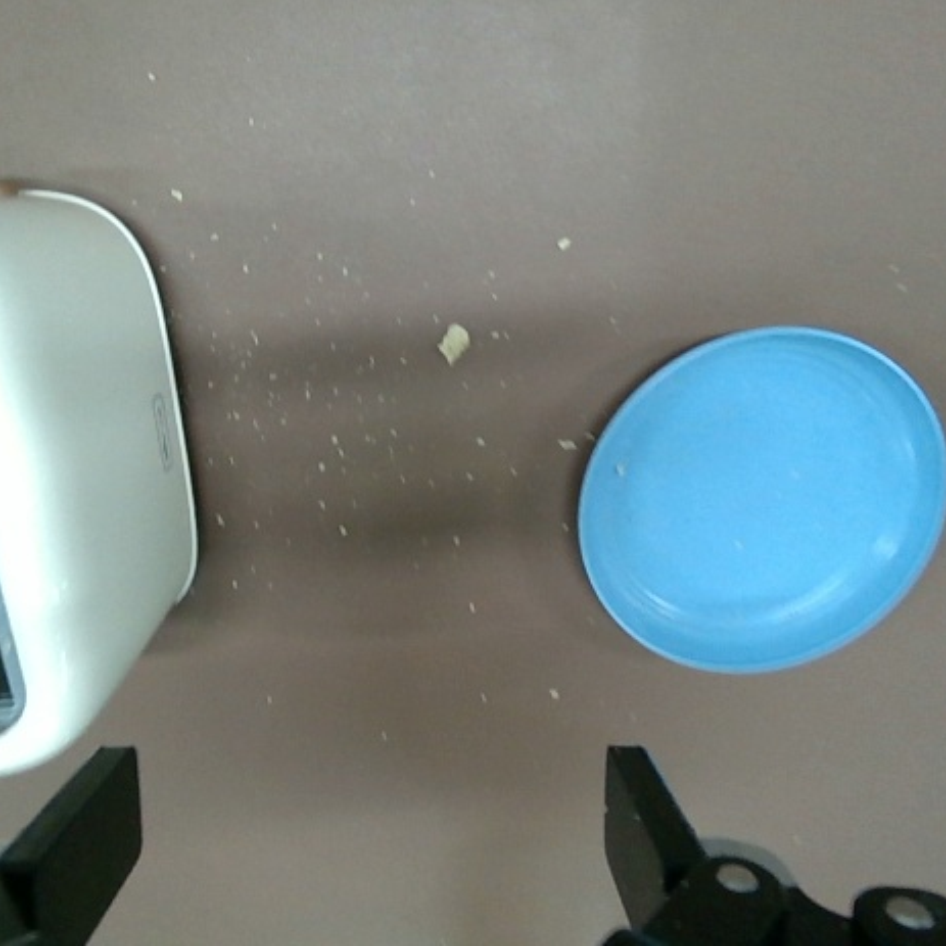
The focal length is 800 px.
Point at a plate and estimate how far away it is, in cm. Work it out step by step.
Position in the image: (761, 515)
Opposite edges: (593, 584), (935, 414)
Size in pixels = sqrt((935 - 593)**2 + (584 - 414)**2) = 382 px
Real size ~ 19.8 cm
Depth = focal length * real size / size in pixels = 800 * 19.8 / 382 = 41.5 cm
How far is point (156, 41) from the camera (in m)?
0.374
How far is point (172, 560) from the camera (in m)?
0.403
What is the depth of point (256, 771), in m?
0.508
